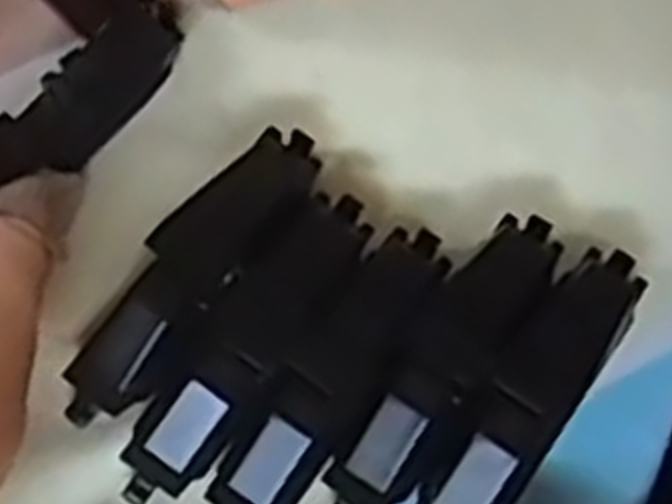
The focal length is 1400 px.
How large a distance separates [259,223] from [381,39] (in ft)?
0.187

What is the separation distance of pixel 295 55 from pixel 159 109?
0.035 metres

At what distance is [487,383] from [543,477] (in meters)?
0.029

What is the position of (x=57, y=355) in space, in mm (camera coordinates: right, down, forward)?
(-63, 23, 318)

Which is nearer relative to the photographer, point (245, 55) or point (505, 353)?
point (505, 353)

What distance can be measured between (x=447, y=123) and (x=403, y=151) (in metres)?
0.013

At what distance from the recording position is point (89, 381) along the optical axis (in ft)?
1.010

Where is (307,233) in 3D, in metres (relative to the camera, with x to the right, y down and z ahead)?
(-0.007, -0.004, 0.318)

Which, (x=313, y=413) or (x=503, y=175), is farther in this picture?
(x=503, y=175)

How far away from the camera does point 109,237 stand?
0.327 metres

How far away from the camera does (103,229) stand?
1.074 ft

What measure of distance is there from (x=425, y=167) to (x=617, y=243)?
4.9cm

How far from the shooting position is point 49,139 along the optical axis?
0.324m

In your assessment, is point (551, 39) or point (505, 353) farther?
point (551, 39)

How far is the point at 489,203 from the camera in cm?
33.0

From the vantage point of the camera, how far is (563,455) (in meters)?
0.311

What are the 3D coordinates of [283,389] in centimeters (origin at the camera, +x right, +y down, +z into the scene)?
(-1.1, 2.9, 29.7)

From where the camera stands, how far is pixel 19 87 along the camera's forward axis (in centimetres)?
32.6

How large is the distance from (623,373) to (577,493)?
30 mm

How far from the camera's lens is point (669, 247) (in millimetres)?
326

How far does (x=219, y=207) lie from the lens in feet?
1.042
